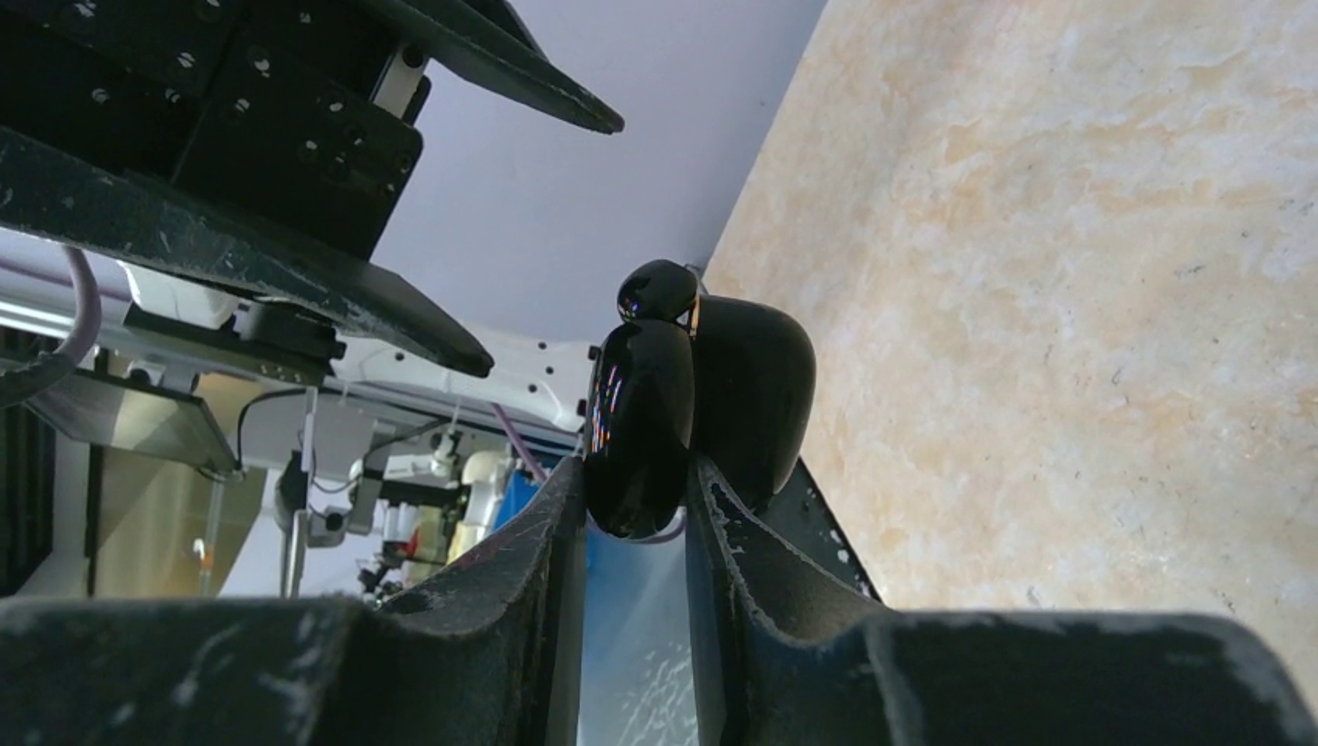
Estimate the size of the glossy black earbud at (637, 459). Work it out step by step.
Physical span ≈ 4.4 cm
Edge pixels: (632, 538), (646, 320)
Span in the image = √((646 − 632)² + (538 − 320)²) = 218 px
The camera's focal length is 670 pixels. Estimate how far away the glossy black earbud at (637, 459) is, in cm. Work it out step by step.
Distance = focal length × physical span ÷ span in the image = 670 × 4.4 ÷ 218 = 13.5 cm
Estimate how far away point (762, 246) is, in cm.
67.3
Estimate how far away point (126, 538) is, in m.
3.943
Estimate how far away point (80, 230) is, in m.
0.134
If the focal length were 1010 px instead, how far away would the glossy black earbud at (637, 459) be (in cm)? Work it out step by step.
Distance = focal length × physical span ÷ span in the image = 1010 × 4.4 ÷ 218 = 20.4 cm
